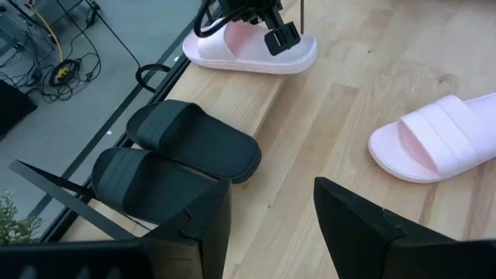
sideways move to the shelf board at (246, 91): 0.017 meters left
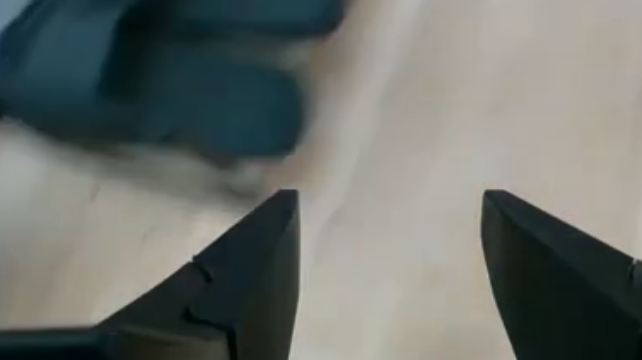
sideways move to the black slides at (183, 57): 0.117 meters left
